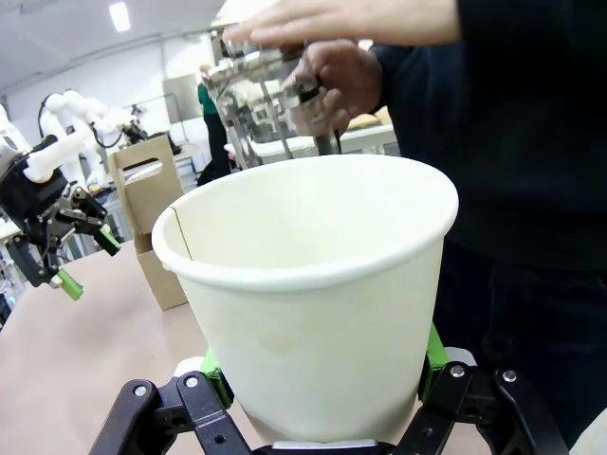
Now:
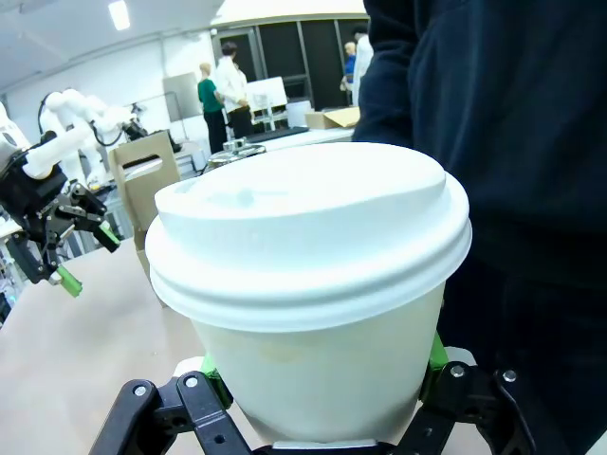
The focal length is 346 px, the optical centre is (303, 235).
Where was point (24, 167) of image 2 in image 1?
[25, 171]
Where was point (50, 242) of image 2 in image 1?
[51, 245]
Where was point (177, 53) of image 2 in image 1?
[178, 55]
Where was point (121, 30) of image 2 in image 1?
[122, 32]
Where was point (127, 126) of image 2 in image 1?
[127, 128]
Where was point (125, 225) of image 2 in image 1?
[125, 227]
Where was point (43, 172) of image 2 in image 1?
[44, 176]
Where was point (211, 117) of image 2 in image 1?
[211, 118]
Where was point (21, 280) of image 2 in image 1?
[20, 281]
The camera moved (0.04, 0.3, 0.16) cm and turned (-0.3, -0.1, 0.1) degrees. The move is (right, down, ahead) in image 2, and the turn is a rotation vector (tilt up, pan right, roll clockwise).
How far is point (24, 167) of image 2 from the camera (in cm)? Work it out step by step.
Same point in image 1: (25, 171)
Lens distortion: too large to triangulate
Estimated depth ≈ 27.5 cm
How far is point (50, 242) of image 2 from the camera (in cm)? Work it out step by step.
Same point in image 1: (51, 245)
Lens distortion: too large to triangulate
Estimated depth ≈ 32.2 cm
